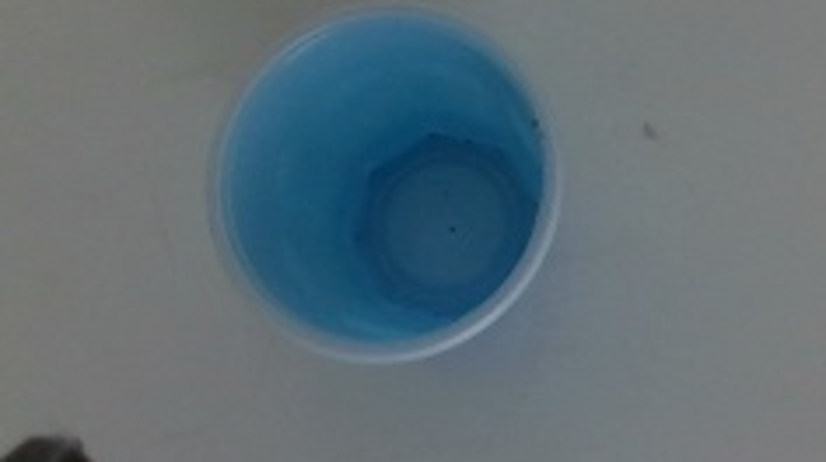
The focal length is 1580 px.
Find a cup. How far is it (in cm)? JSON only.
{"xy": [383, 187], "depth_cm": 39.0}
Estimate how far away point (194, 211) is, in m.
0.402
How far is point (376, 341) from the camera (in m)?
0.316
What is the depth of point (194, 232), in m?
0.401
